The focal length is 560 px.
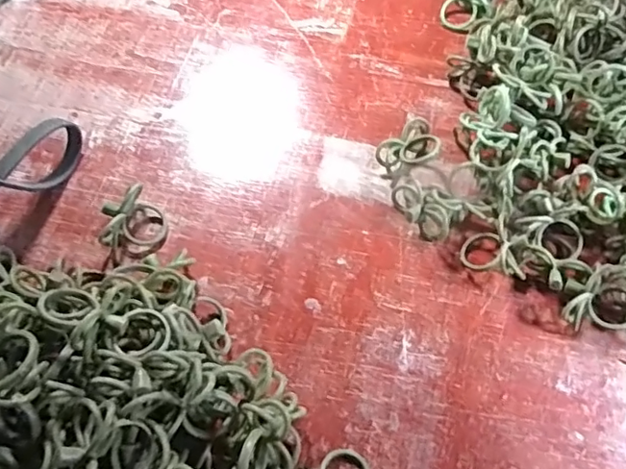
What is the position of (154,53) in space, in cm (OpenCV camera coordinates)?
(-9.7, -11.2, 33.7)

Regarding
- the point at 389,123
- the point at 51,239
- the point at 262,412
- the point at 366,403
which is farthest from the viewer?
the point at 389,123

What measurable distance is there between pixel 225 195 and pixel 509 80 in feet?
0.548

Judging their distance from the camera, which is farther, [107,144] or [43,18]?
[43,18]

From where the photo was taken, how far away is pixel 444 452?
10.01 inches

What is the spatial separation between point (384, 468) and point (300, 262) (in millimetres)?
101

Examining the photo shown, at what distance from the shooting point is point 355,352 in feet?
0.884

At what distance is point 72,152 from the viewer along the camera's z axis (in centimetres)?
30.4

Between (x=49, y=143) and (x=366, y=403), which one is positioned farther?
(x=49, y=143)

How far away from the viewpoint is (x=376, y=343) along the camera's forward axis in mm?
271

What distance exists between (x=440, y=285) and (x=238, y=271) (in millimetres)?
102

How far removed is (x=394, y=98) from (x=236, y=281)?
0.143 m

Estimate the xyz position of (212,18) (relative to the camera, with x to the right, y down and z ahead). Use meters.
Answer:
(-0.064, -0.138, 0.348)

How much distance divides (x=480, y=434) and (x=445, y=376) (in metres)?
0.028

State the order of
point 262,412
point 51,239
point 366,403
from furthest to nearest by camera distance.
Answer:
point 51,239 → point 366,403 → point 262,412

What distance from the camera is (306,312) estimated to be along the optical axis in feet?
0.905

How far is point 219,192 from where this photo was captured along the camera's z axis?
30.1 centimetres

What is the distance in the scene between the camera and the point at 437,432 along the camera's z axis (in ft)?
0.844

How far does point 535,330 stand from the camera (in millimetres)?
276

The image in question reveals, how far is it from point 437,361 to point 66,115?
0.790 ft

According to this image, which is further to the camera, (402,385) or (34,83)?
(34,83)

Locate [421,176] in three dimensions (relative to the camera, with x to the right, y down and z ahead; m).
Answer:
(0.061, -0.033, 0.308)

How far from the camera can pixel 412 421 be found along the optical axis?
0.848 ft
